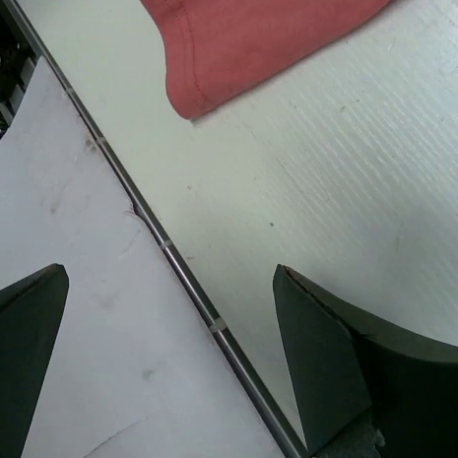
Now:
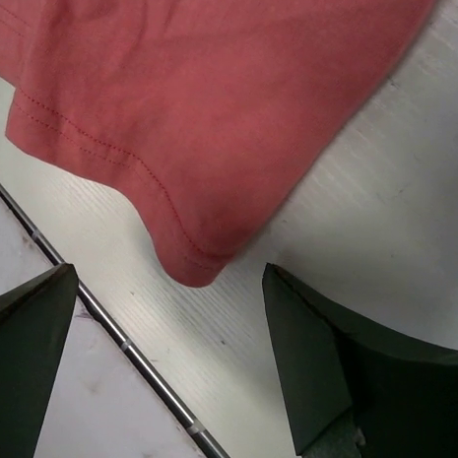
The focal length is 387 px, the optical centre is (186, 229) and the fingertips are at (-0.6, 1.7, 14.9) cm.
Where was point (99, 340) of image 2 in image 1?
[138, 239]
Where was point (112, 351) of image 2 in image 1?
[149, 249]
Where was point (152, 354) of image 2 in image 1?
[191, 250]
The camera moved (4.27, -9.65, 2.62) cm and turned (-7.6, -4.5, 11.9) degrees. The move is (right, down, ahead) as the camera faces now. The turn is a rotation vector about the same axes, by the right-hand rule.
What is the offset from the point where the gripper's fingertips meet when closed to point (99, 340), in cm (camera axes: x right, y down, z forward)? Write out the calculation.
Same point in image 1: (138, 239)
Lens distortion: small
With the camera's turn undone = (138, 239) rotated by (7.6, 4.5, -11.9) degrees = (166, 194)
Parallax in y = 194 - 340 = -146 px
Pixels from centre = 194 - 229 = -35 px
Depth = (focal length * move down - pixels from centre * move ahead) / parallax = (387 * (-9.65) - (-35) * 2.62) / (-146) = (-3734.55 - (-91.7)) / (-146) = -3642.85 / (-146) = 25.0 cm
Right of the camera = (x - centre x) * depth / focal length = (99 - 186) * 25.0 / 387 = -5.6 cm
Down from the camera = (y - centre y) * depth / focal length = (340 - 229) * 25.0 / 387 = 7.2 cm
Offset = (right, down, depth) - fingertips = (-5.6, 7.2, 25.0) - (-0.6, 1.7, 14.9) = (-5.0, 5.5, 10.1) cm
Would closing now pinch that exact spot? no
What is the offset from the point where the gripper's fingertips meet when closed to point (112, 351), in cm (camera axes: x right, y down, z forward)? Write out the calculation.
Same point in image 1: (149, 249)
Lens distortion: small
With the camera's turn undone = (149, 249) rotated by (7.6, 4.5, -11.9) degrees = (179, 202)
Parallax in y = 202 - 351 = -149 px
Pixels from centre = 202 - 229 = -27 px
Depth = (focal length * move down - pixels from centre * move ahead) / parallax = (387 * (-9.65) - (-27) * 2.62) / (-149) = (-3734.55 - (-70.74)) / (-149) = -3663.81 / (-149) = 24.6 cm
Right of the camera = (x - centre x) * depth / focal length = (112 - 186) * 24.6 / 387 = -4.7 cm
Down from the camera = (y - centre y) * depth / focal length = (351 - 229) * 24.6 / 387 = 7.8 cm
Offset = (right, down, depth) - fingertips = (-4.7, 7.8, 24.6) - (-0.6, 1.7, 14.9) = (-4.1, 6.1, 9.7) cm
Would closing now pinch that exact spot? no
